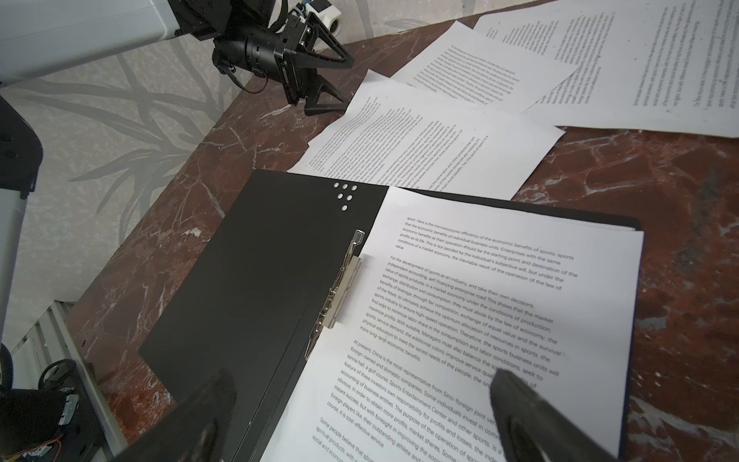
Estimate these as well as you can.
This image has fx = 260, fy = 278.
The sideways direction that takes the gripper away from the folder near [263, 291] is right.
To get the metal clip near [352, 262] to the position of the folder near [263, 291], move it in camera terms 111 mm left, 39 mm down and 58 mm forward.
